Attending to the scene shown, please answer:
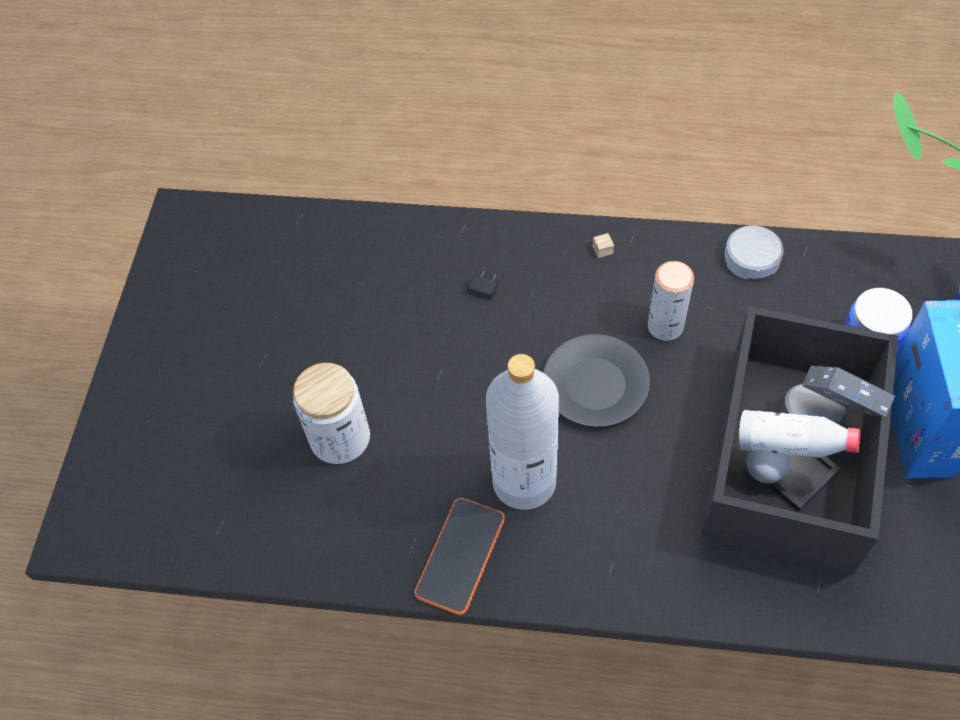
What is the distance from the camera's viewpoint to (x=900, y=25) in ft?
9.214

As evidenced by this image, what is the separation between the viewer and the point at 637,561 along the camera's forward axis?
143.7 cm

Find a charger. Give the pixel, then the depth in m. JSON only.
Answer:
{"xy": [483, 286], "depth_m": 1.655}

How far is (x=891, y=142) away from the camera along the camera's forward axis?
2.607 metres

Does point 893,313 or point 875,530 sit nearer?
point 875,530

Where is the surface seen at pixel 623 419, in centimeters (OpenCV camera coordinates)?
(20.2, 8.4, 152.8)

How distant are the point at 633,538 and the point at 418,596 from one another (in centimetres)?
29.7

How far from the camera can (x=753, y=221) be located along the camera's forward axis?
8.214ft

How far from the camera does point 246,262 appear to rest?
5.652 ft

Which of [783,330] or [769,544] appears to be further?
[783,330]

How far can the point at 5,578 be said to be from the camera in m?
2.136

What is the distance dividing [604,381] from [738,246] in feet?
0.997

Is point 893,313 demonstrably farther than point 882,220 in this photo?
No

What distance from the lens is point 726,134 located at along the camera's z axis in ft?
8.674

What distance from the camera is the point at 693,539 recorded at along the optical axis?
144.9 cm

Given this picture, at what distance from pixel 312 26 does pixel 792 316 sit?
187.0 cm

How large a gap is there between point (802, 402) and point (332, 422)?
2.105 ft

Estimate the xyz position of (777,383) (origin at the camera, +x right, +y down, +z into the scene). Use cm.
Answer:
(42.8, 3.4, 156.2)
